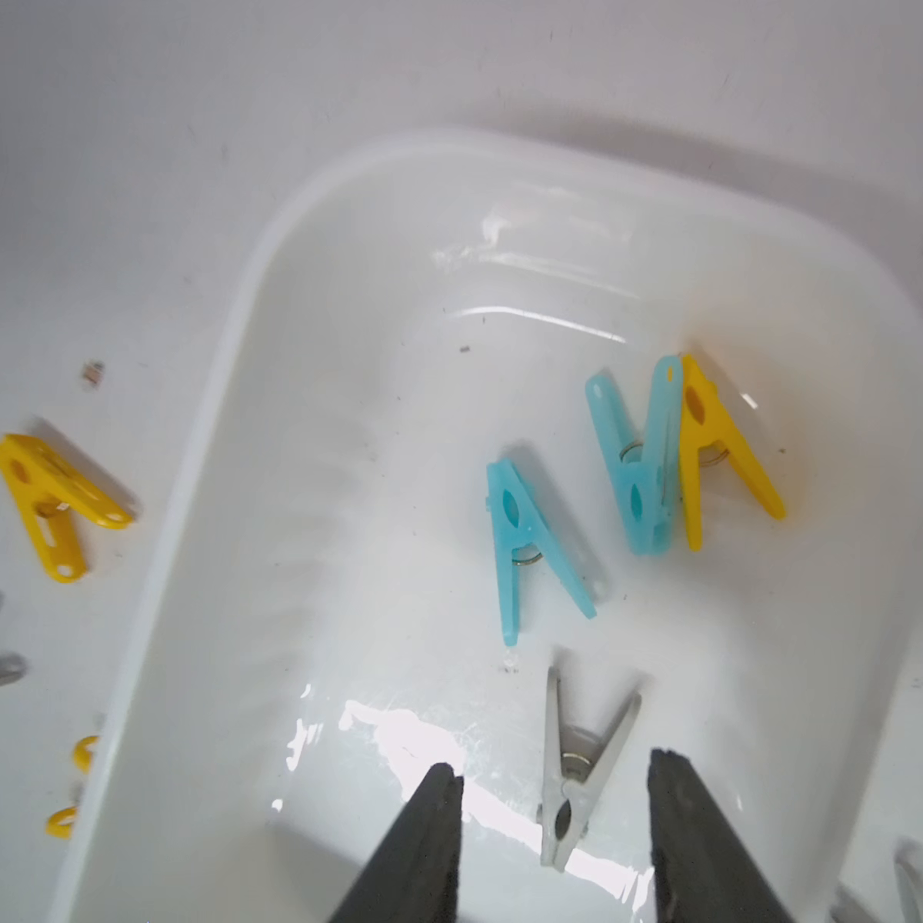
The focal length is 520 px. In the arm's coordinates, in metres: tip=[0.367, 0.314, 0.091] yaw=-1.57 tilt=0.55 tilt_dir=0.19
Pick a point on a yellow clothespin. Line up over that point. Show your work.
Yellow clothespin: at (48, 485)
Where the gripper would land: (540, 658)
Gap right in the image ≈ -0.176 m
Gap up in the image ≈ 0.050 m
Image right, in the arm's axes = (cos(yaw), sin(yaw)) = (cos(-1.57), sin(-1.57)) = (0.001, -1.000)
Image up, in the arm's axes = (-sin(yaw), cos(yaw)) = (1.000, 0.001)
Move = gap right × image right + gap up × image up = -0.176 × (0.001, -1.000) + 0.050 × (1.000, 0.001) = (0.050, 0.176) m
New position = tip + move = (0.367, 0.314) + (0.050, 0.176) = (0.417, 0.490) m
Distance to move = √(0.050² + 0.176²) = 0.183 m
Lined up before moving (within 0.02 m)? 0.183 ≥ 0.02, so no
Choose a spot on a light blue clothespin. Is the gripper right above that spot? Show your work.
Light blue clothespin: at (519, 527)
Where the gripper would land: (540, 658)
Gap right in the image ≈ -0.007 m
Gap up in the image ≈ 0.039 m
Image right, in the arm's axes = (cos(yaw), sin(yaw)) = (cos(-1.57), sin(-1.57)) = (0.001, -1.000)
Image up, in the arm's axes = (-sin(yaw), cos(yaw)) = (1.000, 0.001)
Move = gap right × image right + gap up × image up = -0.007 × (0.001, -1.000) + 0.039 × (1.000, 0.001) = (0.039, 0.007) m
New position = tip + move = (0.367, 0.314) + (0.039, 0.007) = (0.406, 0.321) m
Distance to move = √(0.039² + 0.007²) = 0.040 m
Lined up (within 0.02 m)? 0.040 ≥ 0.02, so no
